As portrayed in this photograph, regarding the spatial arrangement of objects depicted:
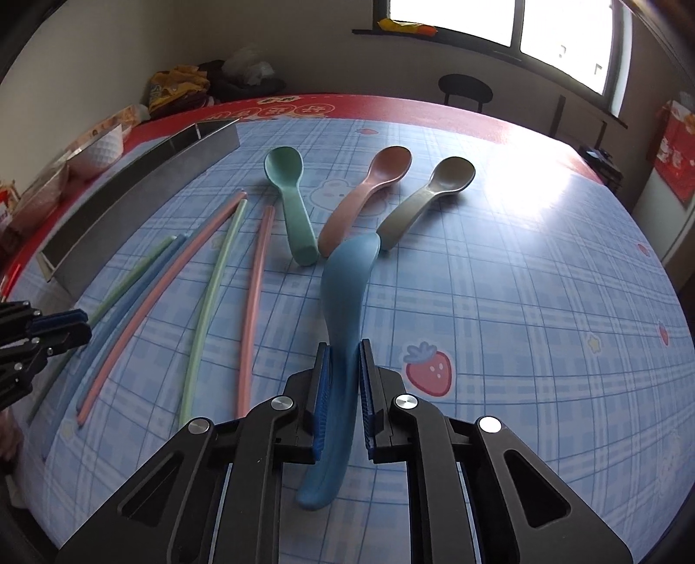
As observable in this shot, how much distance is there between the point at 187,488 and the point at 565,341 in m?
0.203

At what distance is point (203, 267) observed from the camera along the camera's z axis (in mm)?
169

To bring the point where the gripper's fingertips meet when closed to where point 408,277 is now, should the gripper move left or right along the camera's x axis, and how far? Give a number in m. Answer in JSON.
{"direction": "right", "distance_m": 0.039}

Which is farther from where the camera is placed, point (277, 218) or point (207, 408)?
point (277, 218)

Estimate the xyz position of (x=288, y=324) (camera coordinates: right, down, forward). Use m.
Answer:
(-0.029, 0.019, 0.142)

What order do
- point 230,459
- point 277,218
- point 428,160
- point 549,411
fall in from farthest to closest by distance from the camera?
1. point 428,160
2. point 277,218
3. point 549,411
4. point 230,459

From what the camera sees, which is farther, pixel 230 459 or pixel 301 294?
pixel 301 294

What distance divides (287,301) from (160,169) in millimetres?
197

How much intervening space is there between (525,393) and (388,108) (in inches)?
18.83

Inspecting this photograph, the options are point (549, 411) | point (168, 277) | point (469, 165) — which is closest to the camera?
point (549, 411)

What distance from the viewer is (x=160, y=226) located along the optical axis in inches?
7.94

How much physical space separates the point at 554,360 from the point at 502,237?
0.107m

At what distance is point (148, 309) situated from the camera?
145 millimetres

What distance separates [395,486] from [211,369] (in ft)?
0.351

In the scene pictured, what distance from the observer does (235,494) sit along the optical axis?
0.043 m

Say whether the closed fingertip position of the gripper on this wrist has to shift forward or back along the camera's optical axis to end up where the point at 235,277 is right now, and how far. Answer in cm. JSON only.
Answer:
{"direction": "forward", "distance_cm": 3.3}

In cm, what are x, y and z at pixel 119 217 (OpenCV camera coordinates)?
(-20.2, -6.5, 17.4)

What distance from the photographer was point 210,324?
141 millimetres

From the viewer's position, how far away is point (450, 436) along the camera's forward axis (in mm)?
66

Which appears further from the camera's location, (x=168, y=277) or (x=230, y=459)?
(x=168, y=277)

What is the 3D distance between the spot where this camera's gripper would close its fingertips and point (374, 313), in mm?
33

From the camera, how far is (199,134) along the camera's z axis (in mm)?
302

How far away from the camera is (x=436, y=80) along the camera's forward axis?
88.1 cm

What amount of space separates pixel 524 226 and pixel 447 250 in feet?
0.319

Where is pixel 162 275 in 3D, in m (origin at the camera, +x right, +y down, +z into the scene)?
(-0.127, -0.009, 0.159)

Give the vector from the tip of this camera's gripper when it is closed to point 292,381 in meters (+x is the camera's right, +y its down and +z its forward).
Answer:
(-0.019, -0.003, -0.036)

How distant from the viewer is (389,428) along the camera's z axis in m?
0.071
